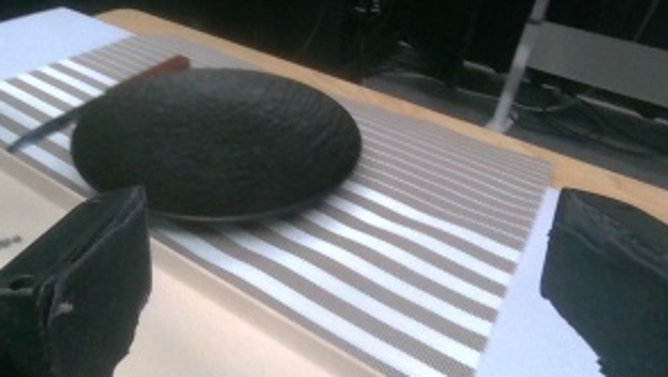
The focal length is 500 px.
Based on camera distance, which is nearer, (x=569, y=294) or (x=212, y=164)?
(x=569, y=294)

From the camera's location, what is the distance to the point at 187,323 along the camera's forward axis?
0.247 metres

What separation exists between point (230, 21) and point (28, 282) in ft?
5.750

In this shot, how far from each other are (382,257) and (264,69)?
318 millimetres

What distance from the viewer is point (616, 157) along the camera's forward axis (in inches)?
68.33

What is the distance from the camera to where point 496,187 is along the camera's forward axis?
0.385 meters

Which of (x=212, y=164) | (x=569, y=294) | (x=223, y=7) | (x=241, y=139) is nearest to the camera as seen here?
(x=569, y=294)

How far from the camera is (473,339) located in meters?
0.267

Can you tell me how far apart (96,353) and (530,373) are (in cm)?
23.8

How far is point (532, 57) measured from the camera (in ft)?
5.388

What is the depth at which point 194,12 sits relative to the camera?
1.655 meters

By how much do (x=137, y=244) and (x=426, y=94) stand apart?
1.959 meters

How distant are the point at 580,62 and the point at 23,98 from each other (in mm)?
1584

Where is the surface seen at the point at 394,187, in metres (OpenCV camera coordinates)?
(0.043, -0.001, 0.368)

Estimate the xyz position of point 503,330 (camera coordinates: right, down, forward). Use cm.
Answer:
(9.1, 7.7, 27.5)

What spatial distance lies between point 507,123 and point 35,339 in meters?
1.860

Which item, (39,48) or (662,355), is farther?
(39,48)

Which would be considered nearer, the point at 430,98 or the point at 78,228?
the point at 78,228

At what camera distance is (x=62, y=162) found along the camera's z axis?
34.3 cm

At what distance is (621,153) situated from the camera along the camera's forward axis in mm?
1766

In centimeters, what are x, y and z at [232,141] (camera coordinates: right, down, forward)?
(-7.9, -3.6, 37.7)

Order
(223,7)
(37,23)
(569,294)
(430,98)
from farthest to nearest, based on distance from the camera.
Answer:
1. (430,98)
2. (223,7)
3. (37,23)
4. (569,294)

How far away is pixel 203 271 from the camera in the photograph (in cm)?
26.1
